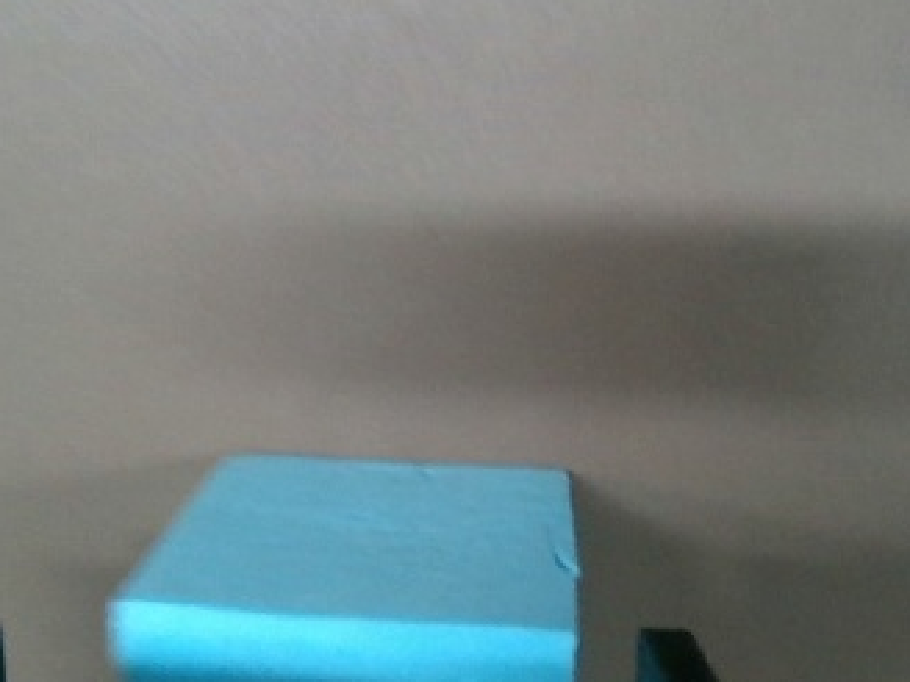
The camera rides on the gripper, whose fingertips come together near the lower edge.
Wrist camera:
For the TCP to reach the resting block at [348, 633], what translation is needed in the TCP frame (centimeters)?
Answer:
right 0.3 / up 1.1 / back 1.7
